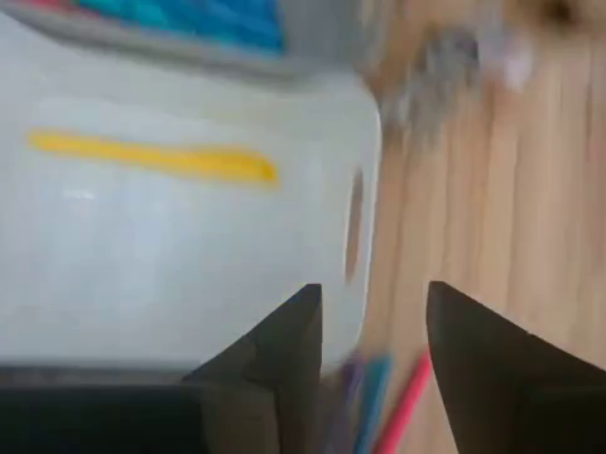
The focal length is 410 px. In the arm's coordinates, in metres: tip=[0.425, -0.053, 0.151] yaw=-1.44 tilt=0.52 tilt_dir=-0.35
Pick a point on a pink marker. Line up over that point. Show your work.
Pink marker: at (413, 391)
Spot straight below the gripper: (292, 281)
Offset right in the image ≈ 0.087 m
Offset up in the image ≈ -0.078 m
Image right, in the arm's axes = (cos(yaw), sin(yaw)) = (cos(-1.44), sin(-1.44)) = (0.130, -0.991)
Image up, in the arm's axes = (-sin(yaw), cos(yaw)) = (0.991, 0.130)
Move = offset right × image right + offset up × image up = 0.087 × (0.130, -0.991) + (-0.078) × (0.991, 0.130) = (-0.066, -0.096) m
Target = tip + move = (0.425, -0.053) + (-0.066, -0.096) = (0.359, -0.149) m
Length of the move = √((-0.066)² + (-0.096)²) = 0.116 m
Lined up before moving (within 0.02 m)? 0.116 ≥ 0.02, so no
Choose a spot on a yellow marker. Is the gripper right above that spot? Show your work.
Yellow marker: at (231, 163)
Spot straight below the gripper: (292, 281)
Offset right in the image ≈ -0.040 m
Offset up in the image ≈ 0.073 m
Image right, in the arm's axes = (cos(yaw), sin(yaw)) = (cos(-1.44), sin(-1.44)) = (0.130, -0.991)
Image up, in the arm's axes = (-sin(yaw), cos(yaw)) = (0.991, 0.130)
Move = offset right × image right + offset up × image up = -0.040 × (0.130, -0.991) + 0.073 × (0.991, 0.130) = (0.067, 0.049) m
Target = tip + move = (0.425, -0.053) + (0.067, 0.049) = (0.492, -0.004) m
Length of the move = √(0.067² + 0.049²) = 0.083 m
Lined up (within 0.02 m)? 0.083 ≥ 0.02, so no
